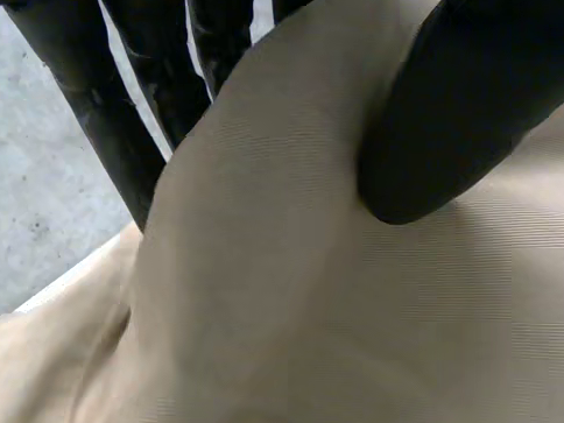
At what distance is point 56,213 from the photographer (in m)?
0.668

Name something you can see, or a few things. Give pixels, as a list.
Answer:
- tan garment [323, 358]

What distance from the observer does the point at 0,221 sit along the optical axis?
0.618 metres

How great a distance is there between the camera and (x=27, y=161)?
2.132 ft

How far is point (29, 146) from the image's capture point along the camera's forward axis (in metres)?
0.655

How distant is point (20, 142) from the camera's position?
2.123 ft

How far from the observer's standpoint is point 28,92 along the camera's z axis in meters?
0.662

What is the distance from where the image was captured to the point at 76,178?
693 millimetres
